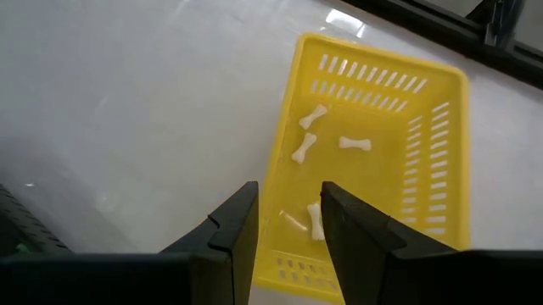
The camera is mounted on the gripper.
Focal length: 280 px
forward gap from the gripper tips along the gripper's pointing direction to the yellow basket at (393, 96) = 4 in
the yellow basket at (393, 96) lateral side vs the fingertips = right
